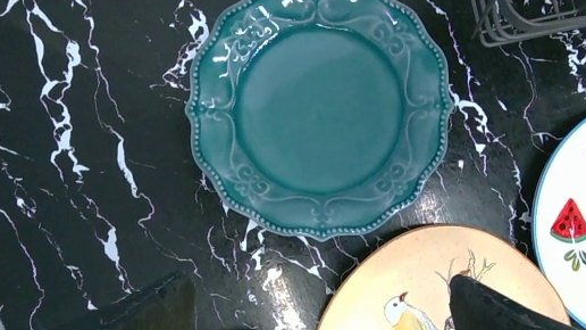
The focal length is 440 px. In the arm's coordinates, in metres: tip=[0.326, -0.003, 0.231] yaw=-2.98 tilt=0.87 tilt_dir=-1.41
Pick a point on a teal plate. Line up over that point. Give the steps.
Teal plate: pixel (320, 107)
Spot straight below the gripper: (325, 250)
Offset right in the picture ≈ -0.005 m
Offset up in the picture ≈ 0.116 m
Picture right, in the arm's axes = (cos(yaw), sin(yaw)) = (cos(-2.98), sin(-2.98)) = (-0.987, -0.161)
Picture up, in the arm's axes = (-sin(yaw), cos(yaw)) = (0.161, -0.987)
Move = offset right × picture right + offset up × picture up = -0.005 × (-0.987, -0.161) + 0.116 × (0.161, -0.987) = (0.024, -0.114) m
Target = tip + move = (0.326, -0.003) + (0.024, -0.114) = (0.350, -0.117) m
Length of the move = √(0.024² + (-0.114)²) = 0.116 m
Lined up to begin with (within 0.02 m)? 0.116 ≥ 0.02, so no
